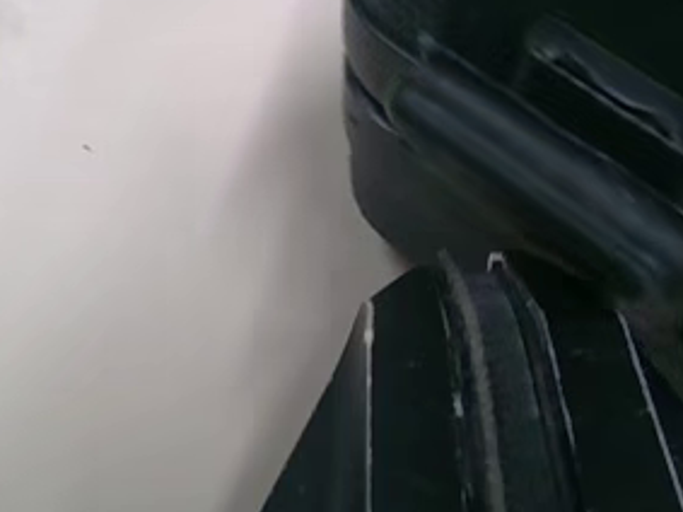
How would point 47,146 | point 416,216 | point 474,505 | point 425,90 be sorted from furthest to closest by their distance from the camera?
point 47,146, point 416,216, point 425,90, point 474,505

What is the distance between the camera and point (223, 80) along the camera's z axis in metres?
0.150

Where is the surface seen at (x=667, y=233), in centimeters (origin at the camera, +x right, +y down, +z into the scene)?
(2.5, -0.2, 7.2)

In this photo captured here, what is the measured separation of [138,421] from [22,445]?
13 millimetres

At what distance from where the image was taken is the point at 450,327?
7.1 cm

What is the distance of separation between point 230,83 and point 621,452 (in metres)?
0.102

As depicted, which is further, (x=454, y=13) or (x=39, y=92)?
(x=39, y=92)

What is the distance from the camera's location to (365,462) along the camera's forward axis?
0.064m

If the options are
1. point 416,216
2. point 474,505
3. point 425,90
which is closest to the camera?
point 474,505

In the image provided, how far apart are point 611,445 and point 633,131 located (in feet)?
0.079

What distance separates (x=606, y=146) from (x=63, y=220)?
0.273 feet

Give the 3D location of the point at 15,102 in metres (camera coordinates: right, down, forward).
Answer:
(-0.049, -0.024, 0.147)

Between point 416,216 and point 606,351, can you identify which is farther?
point 416,216

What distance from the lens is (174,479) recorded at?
4.42 inches

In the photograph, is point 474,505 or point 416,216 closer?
point 474,505

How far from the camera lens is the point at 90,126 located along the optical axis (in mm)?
144

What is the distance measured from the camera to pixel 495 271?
0.249 feet

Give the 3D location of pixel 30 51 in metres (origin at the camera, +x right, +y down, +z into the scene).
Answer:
(-0.050, -0.033, 0.154)

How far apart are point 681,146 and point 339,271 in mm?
64

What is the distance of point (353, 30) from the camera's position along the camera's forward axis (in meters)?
0.093

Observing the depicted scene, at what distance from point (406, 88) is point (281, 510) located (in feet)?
0.128

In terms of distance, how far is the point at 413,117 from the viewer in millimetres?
84

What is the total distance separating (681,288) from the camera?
0.236 feet
